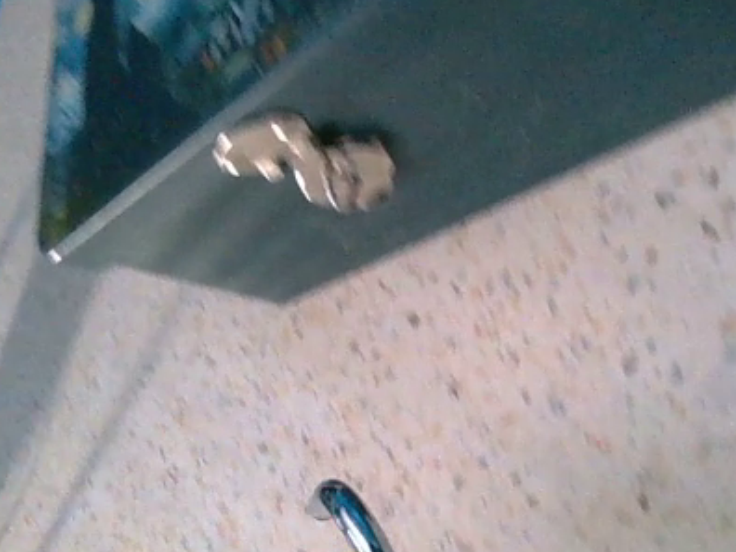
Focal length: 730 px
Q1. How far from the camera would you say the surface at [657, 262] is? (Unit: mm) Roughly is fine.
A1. The surface at [657, 262] sits about 146 millimetres away.

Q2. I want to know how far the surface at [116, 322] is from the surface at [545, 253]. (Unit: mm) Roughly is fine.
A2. approx 220 millimetres

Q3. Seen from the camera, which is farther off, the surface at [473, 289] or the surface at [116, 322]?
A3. The surface at [116, 322].

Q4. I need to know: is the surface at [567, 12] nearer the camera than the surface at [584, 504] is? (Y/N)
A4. Y.

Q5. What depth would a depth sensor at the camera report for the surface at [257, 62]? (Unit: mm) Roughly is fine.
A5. About 130 millimetres.

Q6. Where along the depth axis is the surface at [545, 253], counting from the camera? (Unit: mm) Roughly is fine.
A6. About 167 millimetres from the camera.

